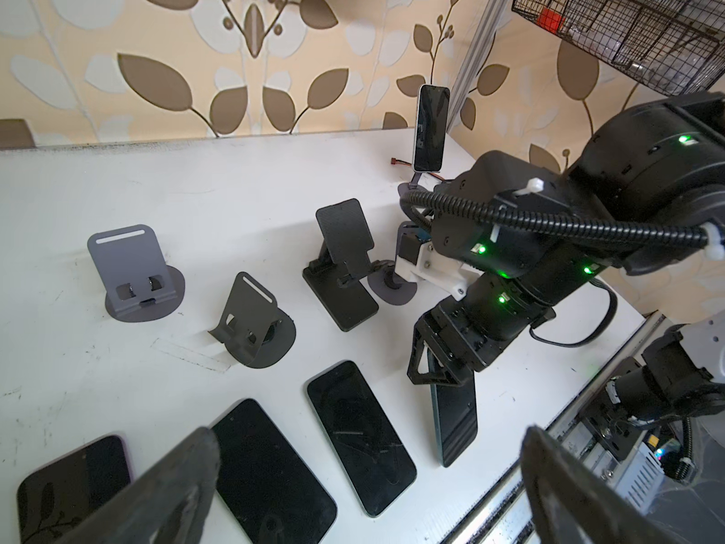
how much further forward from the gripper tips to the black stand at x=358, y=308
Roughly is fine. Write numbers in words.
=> Twelve inches
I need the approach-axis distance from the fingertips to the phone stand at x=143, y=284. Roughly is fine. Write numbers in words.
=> Nine inches
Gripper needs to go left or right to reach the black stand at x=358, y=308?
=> Left
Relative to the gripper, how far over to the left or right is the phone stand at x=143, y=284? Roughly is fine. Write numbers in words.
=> Ten inches left
